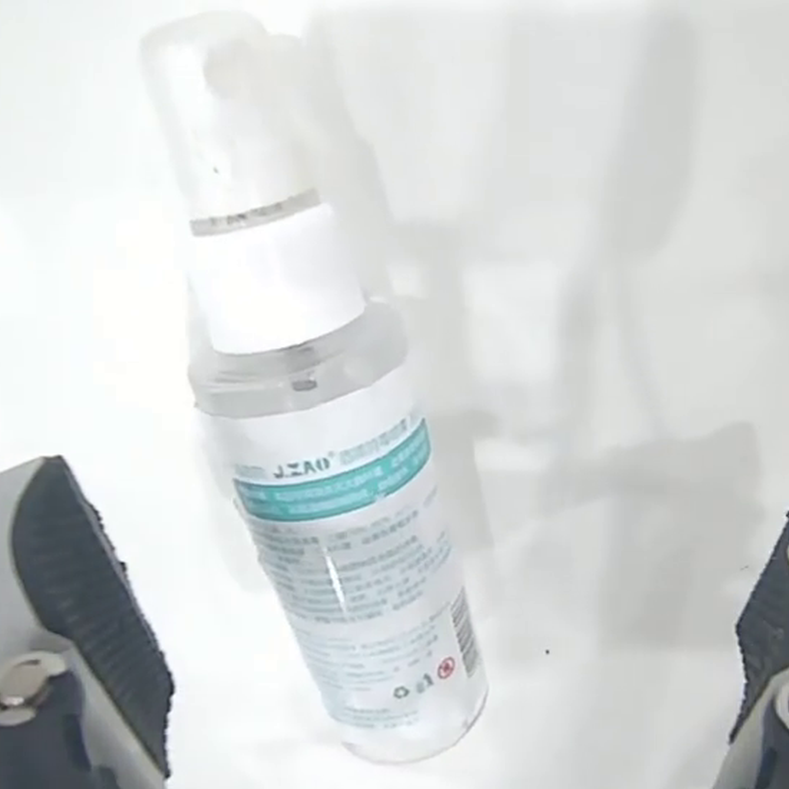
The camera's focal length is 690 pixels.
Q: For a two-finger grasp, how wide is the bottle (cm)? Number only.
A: 3.5
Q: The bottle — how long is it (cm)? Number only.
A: 14.3
